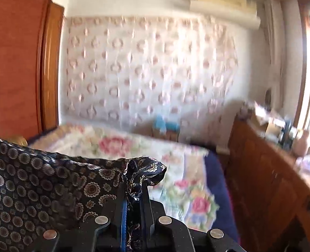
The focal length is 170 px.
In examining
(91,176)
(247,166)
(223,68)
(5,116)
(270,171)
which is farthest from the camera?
(223,68)

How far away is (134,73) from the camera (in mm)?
2059

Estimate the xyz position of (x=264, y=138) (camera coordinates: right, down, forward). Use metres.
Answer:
(1.045, 0.078, 1.392)

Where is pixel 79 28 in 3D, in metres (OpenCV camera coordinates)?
(-0.963, -1.378, 1.903)

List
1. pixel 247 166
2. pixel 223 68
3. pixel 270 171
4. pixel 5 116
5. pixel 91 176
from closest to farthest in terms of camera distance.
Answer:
pixel 91 176 < pixel 5 116 < pixel 270 171 < pixel 247 166 < pixel 223 68

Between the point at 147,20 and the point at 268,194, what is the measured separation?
2.20 meters

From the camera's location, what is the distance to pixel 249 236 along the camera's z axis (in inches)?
43.64

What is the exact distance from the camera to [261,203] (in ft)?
3.75

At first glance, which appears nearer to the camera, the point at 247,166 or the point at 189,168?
the point at 189,168

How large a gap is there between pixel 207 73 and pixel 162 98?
25.21 inches

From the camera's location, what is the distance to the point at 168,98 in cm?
211.9

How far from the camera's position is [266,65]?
1.82 m

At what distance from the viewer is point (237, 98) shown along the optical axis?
200.4cm

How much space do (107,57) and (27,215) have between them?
2.17 meters

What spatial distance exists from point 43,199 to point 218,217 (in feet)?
2.89

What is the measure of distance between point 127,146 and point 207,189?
72.1 cm

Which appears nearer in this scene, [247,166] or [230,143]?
[247,166]

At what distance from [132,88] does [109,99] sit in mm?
341

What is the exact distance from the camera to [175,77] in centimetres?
203.1

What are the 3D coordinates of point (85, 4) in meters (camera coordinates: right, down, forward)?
(-0.863, -1.713, 1.791)

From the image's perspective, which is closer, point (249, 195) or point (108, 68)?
point (249, 195)

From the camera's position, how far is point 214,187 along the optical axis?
104.4 cm

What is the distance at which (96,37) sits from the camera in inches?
76.25
